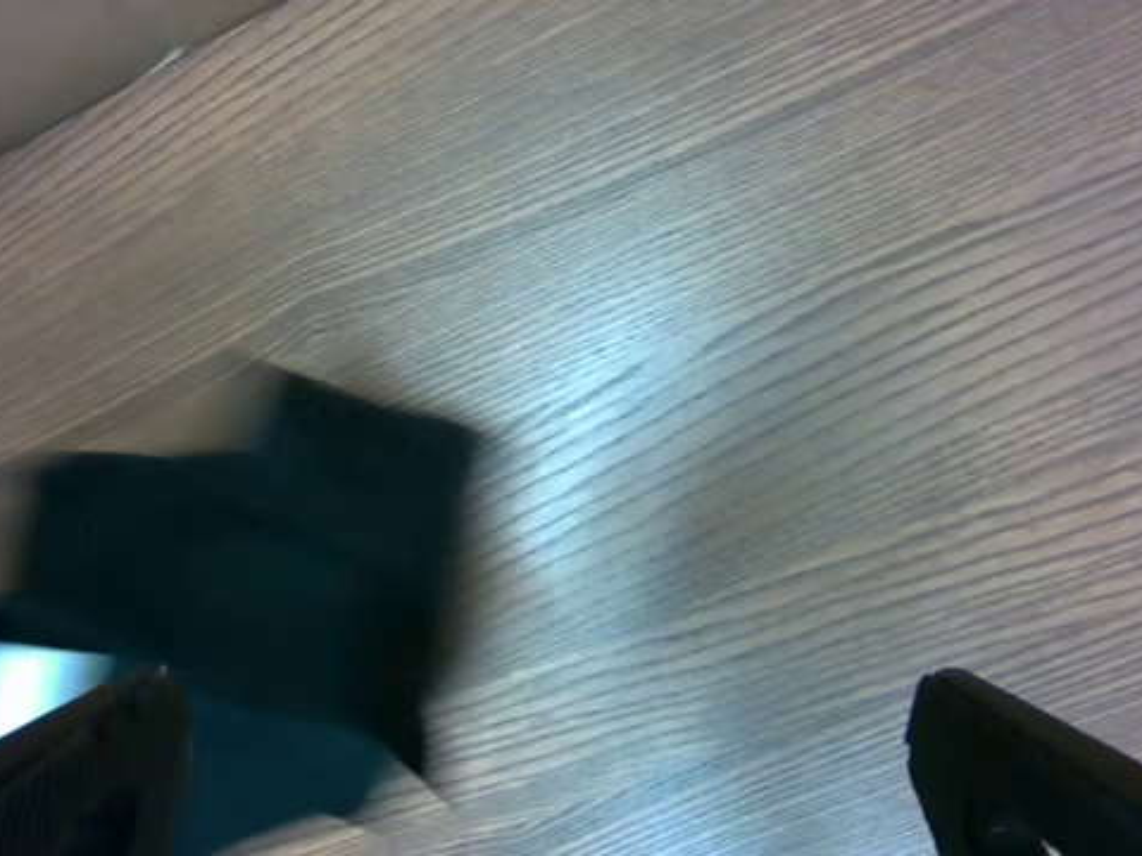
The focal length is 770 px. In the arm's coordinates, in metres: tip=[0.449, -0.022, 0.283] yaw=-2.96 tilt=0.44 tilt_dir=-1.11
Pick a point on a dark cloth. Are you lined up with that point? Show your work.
Dark cloth: pixel (286, 562)
Spot straight below the gripper: (626, 489)
Offset right in the image ≈ -0.177 m
Offset up in the image ≈ -0.042 m
Image right, in the arm's axes = (cos(yaw), sin(yaw)) = (cos(-2.96), sin(-2.96)) = (-0.984, -0.181)
Image up, in the arm's axes = (-sin(yaw), cos(yaw)) = (0.181, -0.984)
Move = offset right × image right + offset up × image up = -0.177 × (-0.984, -0.181) + (-0.042) × (0.181, -0.984) = (0.167, 0.073) m
Target = tip + move = (0.449, -0.022) + (0.167, 0.073) = (0.616, 0.051) m
Distance to move = √(0.167² + 0.073²) = 0.182 m
Lined up (within 0.02 m)? 0.182 ≥ 0.02, so no
